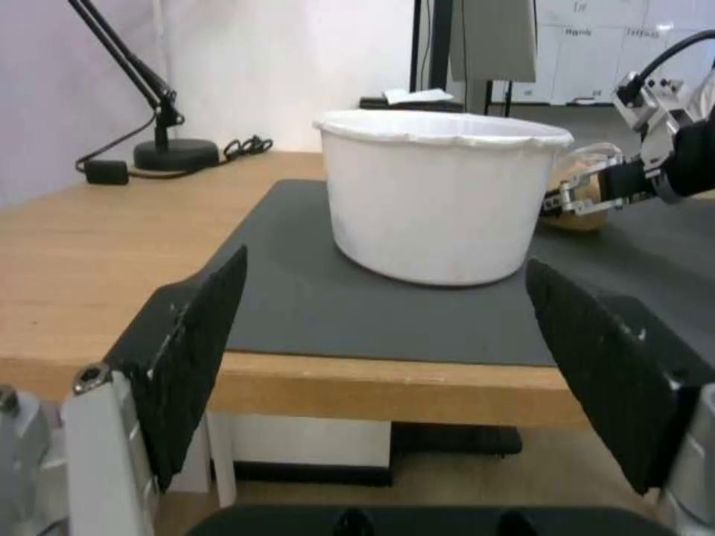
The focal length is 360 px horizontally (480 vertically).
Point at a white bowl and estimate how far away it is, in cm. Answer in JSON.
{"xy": [436, 194], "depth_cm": 26.6}
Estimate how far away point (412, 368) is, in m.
0.237
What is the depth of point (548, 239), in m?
0.418
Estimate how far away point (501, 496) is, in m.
1.115
